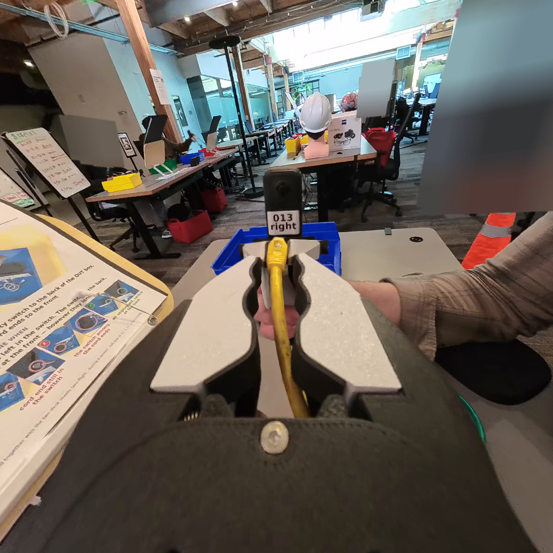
How far would I have to move to get from the surface at (407, 1) to the surface at (11, 303) in a straight line? Give it in millimetres.
8111mm

What distance is the surface at (13, 389) from the camera at? Give it in millimetres.
209mm

Need to know the nearer one: the surface at (5, 61) or the surface at (541, 270).
The surface at (541, 270)

Compute the norm of the vector from the surface at (13, 389) to the surface at (5, 61). Give it in millimetres.
8396mm

From where the camera is, is the surface at (105, 446) the more distant one compared to the surface at (407, 1)? (Y/N)
N

I'm checking: the surface at (174, 9) further than 2600mm from the camera? (Y/N)
Y

